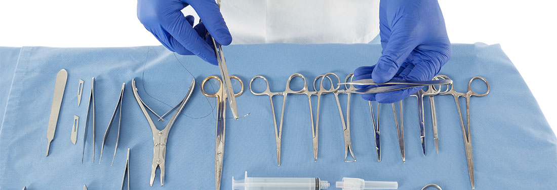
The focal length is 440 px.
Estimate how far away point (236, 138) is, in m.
0.64
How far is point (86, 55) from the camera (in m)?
0.70
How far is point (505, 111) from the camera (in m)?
0.66
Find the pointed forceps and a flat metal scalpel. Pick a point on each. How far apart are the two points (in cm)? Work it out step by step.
Pointed forceps: pixel (160, 134), depth ≈ 63.4 cm
Flat metal scalpel: pixel (56, 106), depth ≈ 66.1 cm
Offset across the image ≈ 16.9 cm
Depth offset = 66.1 - 63.4 = 2.7 cm
Distance = √(offset across the image² + depth offset²) = √(16.9² + 2.7²) = 17.1 cm
